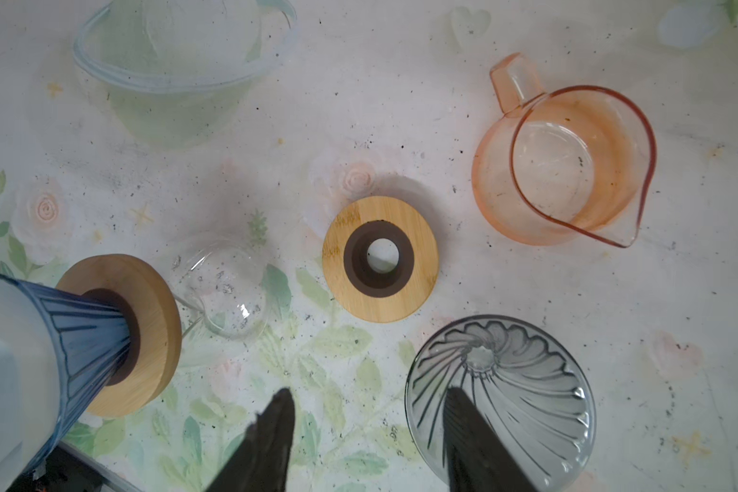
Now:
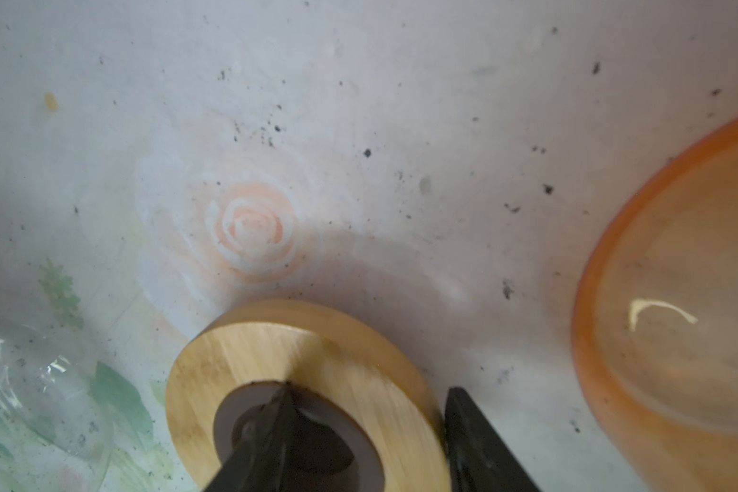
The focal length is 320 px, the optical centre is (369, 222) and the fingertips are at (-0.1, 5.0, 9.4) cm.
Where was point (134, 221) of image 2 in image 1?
[305, 185]
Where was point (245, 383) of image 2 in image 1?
[364, 222]
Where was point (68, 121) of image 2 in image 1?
[285, 147]
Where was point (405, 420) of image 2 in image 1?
[422, 220]
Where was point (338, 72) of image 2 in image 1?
[392, 122]
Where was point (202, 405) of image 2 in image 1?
[342, 236]
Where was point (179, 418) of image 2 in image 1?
[329, 245]
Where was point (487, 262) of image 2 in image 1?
[445, 179]
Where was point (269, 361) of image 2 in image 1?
[377, 210]
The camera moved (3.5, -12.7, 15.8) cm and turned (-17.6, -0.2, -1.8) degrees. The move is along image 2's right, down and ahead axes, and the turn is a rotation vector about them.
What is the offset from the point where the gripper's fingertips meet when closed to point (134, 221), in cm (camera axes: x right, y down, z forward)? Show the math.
Same point in image 1: (305, 185)
Lens distortion: small
Corrected for the turn = (305, 185) rotated by (17.6, 0.2, 1.8) degrees = (303, 76)
Parallax in x = 303 − 134 = 169 px
Pixels from centre = 303 − 369 = -66 px
Depth = (focal length × move right − pixels from centre × move ahead) ÷ parallax = (320 × 3.5 − (-66) × 15.8) ÷ 169 = (1120 − (-1042.8)) ÷ 169 = 2162.8 ÷ 169 = 12.8 cm
Right of the camera = (x − centre x) × depth ÷ focal length = (134 − 369) × 12.8 ÷ 320 = -9.4 cm
Down from the camera = (y − centre y) × depth ÷ focal length = (221 − 222) × 12.8 ÷ 320 = 0.0 cm
Offset = (right, down, depth) − fingertips = (-9.4, 0.0, 12.8) − (-0.1, 5.0, 9.4) = (-9.3, -5.0, 3.4) cm
Between the fingers? no
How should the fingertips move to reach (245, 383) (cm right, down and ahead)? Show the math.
Same point in image 1: (364, 222)
Lens distortion: small
Corrected for the turn = (364, 222) rotated by (17.6, 0.2, 1.8) degrees = (367, 120)
Parallax in y = 120 − 383 = -263 px
Pixels from centre = 120 − 222 = -102 px
Depth = (focal length × move down − pixels from centre × move ahead) ÷ parallax = (320 × (-12.7) − (-102) × 15.8) ÷ (-263) = (-4064 − (-1611.6)) ÷ (-263) = -2452.4 ÷ (-263) = 9.3 cm
Right of the camera ≈ -3.6 cm
Down from the camera ≈ 4.4 cm
Offset = (right, down, depth) − fingertips = (-3.6, 4.4, 9.3) − (-0.1, 5.0, 9.4) = (-3.5, -0.6, -0.1) cm
Between the fingers? maybe
